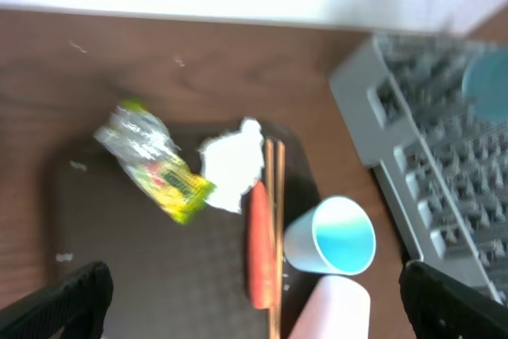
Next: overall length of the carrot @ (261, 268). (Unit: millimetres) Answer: Roughly 136 millimetres.
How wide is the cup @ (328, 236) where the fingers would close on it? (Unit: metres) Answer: Roughly 0.096 metres.
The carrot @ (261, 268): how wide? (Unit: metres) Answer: Roughly 0.026 metres.
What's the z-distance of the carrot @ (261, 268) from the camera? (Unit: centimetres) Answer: Roughly 31.6 centimetres.
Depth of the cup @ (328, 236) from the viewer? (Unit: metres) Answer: Roughly 0.349 metres.
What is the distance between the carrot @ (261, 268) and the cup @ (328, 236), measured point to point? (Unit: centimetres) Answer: Roughly 8.7 centimetres.
